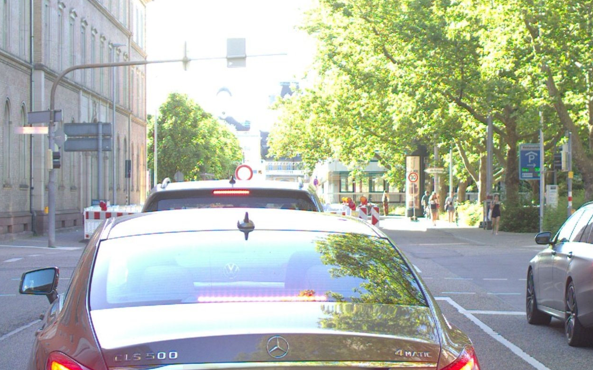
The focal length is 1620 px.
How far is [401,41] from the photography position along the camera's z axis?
239 ft

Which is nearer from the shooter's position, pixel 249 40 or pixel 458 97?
pixel 249 40

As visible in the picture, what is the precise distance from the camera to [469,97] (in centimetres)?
6927

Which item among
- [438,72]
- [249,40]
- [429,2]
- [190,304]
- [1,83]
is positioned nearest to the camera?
[190,304]

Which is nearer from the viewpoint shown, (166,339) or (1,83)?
(166,339)

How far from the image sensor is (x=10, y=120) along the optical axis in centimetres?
5011

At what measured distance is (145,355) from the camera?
565 centimetres

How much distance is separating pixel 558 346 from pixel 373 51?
5565 cm

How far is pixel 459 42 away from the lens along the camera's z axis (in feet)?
215

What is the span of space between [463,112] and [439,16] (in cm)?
574

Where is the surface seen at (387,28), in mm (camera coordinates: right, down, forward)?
(4048, -6966, 72150)

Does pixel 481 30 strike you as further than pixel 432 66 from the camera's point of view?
No

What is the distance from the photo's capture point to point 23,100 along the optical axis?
52.6m

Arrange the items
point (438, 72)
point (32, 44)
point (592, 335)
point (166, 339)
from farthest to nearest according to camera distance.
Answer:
point (438, 72)
point (32, 44)
point (592, 335)
point (166, 339)

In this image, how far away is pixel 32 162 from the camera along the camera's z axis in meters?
54.0

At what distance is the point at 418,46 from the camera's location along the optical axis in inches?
2684

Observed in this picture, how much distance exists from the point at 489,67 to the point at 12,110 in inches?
912

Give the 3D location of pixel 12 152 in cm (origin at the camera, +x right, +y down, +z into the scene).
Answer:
(-883, -101, 5028)

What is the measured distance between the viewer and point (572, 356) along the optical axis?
1539 cm

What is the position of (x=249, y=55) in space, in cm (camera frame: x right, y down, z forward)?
(-140, -382, 4799)

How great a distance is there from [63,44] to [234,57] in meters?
13.4

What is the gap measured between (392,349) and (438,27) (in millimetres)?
60264

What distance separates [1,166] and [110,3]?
92.8 feet
